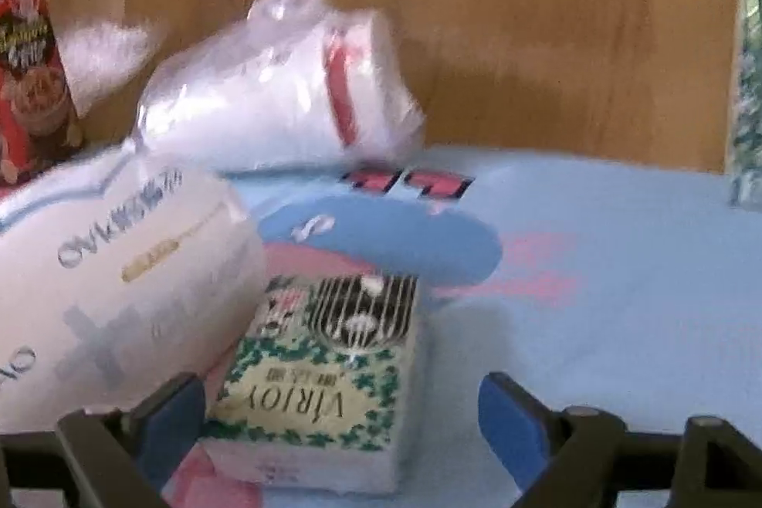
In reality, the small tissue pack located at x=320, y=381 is 5.6 cm wide.
